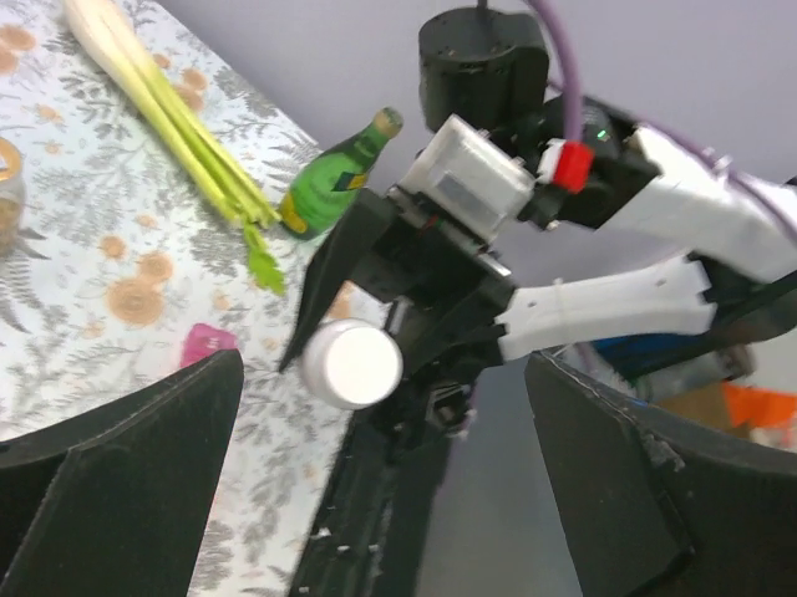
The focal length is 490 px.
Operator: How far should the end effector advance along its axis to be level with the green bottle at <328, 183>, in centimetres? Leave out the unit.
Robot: 34.7
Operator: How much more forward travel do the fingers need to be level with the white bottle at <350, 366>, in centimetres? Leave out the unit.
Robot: 4.8
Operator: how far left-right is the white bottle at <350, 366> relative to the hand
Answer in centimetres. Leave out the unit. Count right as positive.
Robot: -1.8
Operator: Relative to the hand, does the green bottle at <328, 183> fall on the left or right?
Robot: left
